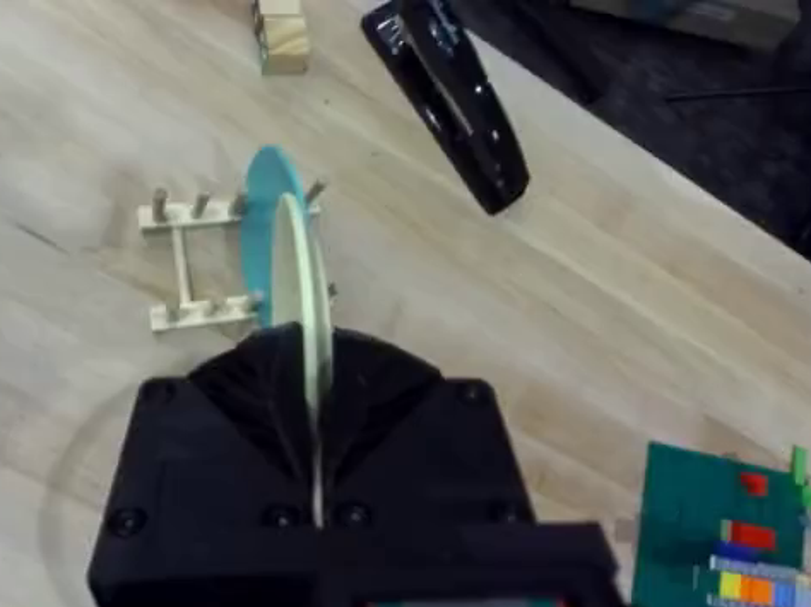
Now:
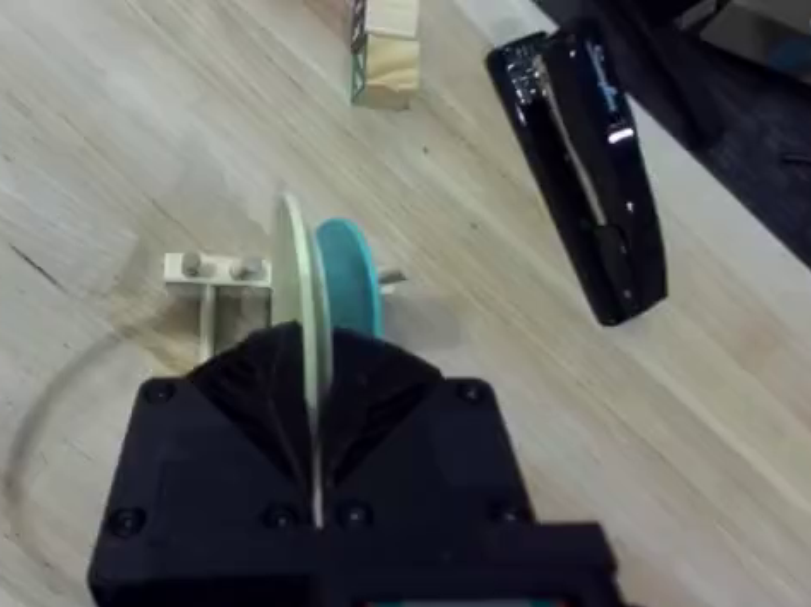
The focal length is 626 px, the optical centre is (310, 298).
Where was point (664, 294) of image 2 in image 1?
[527, 178]
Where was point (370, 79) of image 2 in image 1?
[272, 50]
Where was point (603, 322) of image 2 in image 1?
[488, 211]
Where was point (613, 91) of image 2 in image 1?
[453, 28]
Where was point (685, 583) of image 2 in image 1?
[597, 406]
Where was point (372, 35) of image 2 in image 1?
[266, 17]
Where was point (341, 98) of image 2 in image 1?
[254, 71]
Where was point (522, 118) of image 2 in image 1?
[396, 66]
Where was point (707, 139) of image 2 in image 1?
[598, 93]
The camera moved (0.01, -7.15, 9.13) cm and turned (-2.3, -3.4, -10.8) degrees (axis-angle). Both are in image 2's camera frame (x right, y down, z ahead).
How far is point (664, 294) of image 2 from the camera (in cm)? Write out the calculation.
Match in image 1: (527, 178)
Lens distortion: small
With the camera's turn undone = (527, 178) rotated by (2.3, 3.4, 10.8) degrees = (593, 197)
Shift in y = 197 - 294 = -97 px
Pixels from centre = 197 - 298 = -101 px
Depth = (focal length * move down - pixels from centre * move ahead) / shift = (626 * (-7.15) - (-101) * 9.13) / (-97) = (-4475.9 - (-922.13)) / (-97) = -3553.77 / (-97) = 36.6 cm
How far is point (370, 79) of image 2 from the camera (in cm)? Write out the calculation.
Match in image 1: (272, 50)
Lens distortion: small
With the camera's turn undone = (272, 50) rotated by (2.3, 3.4, 10.8) degrees = (359, 21)
Shift in y = 21 - 79 = -58 px
Pixels from centre = 21 - 298 = -277 px
Depth = (focal length * move down - pixels from centre * move ahead) / shift = (626 * (-7.15) - (-277) * 9.13) / (-58) = (-4475.9 - (-2529.01)) / (-58) = -1946.89 / (-58) = 33.6 cm
